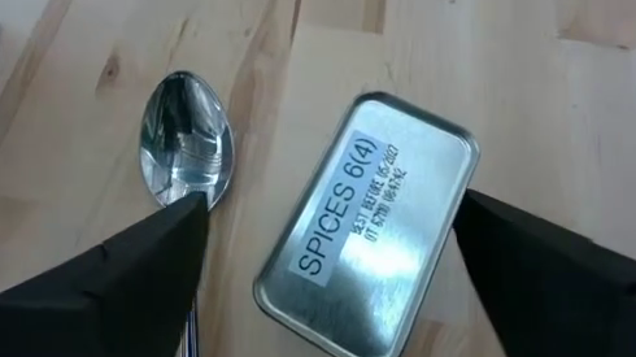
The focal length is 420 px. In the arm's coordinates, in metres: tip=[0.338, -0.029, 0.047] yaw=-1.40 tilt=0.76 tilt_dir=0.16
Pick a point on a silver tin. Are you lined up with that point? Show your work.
Silver tin: pixel (340, 284)
Where the gripper would land if lowered straight down: (333, 207)
Error right in the picture: about 0.000 m
Error up in the picture: about -0.020 m
Picture right, in the arm's axes = (cos(yaw), sin(yaw)) = (cos(-1.40), sin(-1.40)) = (0.170, -0.985)
Picture up, in the arm's axes = (-sin(yaw), cos(yaw)) = (0.985, 0.170)
Move = error right * picture right + error up * picture up = 0.000 * (0.170, -0.985) + (-0.020) * (0.985, 0.170) = (-0.020, -0.003) m
Target = tip + move = (0.338, -0.029) + (-0.020, -0.003) = (0.318, -0.032) m
Distance to move = sqrt((-0.020)^2 + (-0.003)^2) = 0.02022 m
Lined up (within 0.02 m)? 0.02022 >= 0.02, so no
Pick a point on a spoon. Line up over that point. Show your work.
Spoon: pixel (184, 125)
Where the gripper would land if lowered straight down: (333, 207)
Error right in the picture: about -0.053 m
Error up in the picture: about 0.044 m
Picture right, in the arm's axes = (cos(yaw), sin(yaw)) = (cos(-1.40), sin(-1.40)) = (0.170, -0.985)
Picture up, in the arm's axes = (-sin(yaw), cos(yaw)) = (0.985, 0.170)
Move = error right * picture right + error up * picture up = -0.053 * (0.170, -0.985) + 0.044 * (0.985, 0.170) = (0.034, 0.060) m
Target = tip + move = (0.338, -0.029) + (0.034, 0.060) = (0.372, 0.031) m
Distance to move = sqrt(0.034^2 + 0.060^2) = 0.069 m
Lined up before the move (within 0.02 m)? 0.069 >= 0.02, so no
